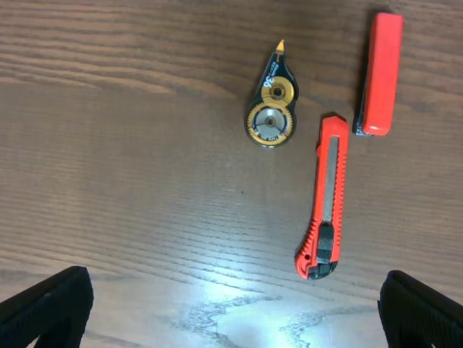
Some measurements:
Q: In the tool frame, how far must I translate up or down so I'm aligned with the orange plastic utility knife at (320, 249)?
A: Go 4.4 inches down.
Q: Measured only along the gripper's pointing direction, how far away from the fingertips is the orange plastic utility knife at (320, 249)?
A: Around 6.0 inches to go.
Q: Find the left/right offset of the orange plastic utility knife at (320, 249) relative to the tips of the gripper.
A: 3.1 inches right, approximately.
